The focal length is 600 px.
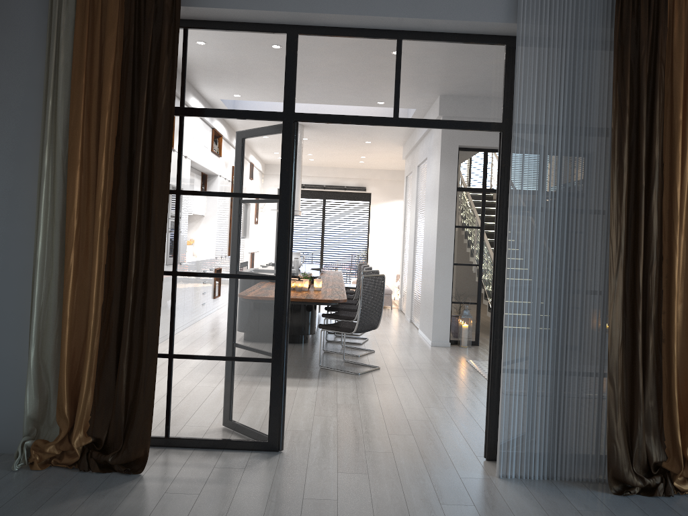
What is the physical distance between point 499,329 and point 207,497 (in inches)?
78.1

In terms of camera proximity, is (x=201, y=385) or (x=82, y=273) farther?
(x=201, y=385)

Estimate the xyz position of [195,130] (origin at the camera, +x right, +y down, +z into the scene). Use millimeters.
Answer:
(-936, -706, 3765)

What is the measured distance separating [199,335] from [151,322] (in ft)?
1.57

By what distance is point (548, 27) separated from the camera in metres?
3.55

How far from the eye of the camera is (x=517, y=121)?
3.52m

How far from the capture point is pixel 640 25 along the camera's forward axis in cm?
344

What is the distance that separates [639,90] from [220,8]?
2.50 metres

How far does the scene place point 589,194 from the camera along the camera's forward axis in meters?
3.52

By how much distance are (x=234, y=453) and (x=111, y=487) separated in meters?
0.78

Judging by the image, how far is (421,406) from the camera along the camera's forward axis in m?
4.97

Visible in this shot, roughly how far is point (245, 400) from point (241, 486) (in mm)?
633

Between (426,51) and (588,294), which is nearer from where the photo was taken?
(588,294)

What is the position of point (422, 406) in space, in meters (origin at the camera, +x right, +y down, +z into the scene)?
(0.66, 1.37, 5.00)

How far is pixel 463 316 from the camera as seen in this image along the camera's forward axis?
7970mm

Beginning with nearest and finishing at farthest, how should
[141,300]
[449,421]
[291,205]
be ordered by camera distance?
1. [141,300]
2. [291,205]
3. [449,421]

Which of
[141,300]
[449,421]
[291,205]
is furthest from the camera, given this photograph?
[449,421]

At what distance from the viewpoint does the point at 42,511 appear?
2837mm

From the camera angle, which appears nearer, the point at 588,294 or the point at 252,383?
the point at 588,294

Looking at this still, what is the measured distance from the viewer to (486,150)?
26.8 feet

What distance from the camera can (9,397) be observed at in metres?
3.54

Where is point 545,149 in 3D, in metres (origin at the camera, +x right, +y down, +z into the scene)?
(1.19, -0.55, 3.52)

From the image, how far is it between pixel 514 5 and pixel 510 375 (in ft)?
7.26
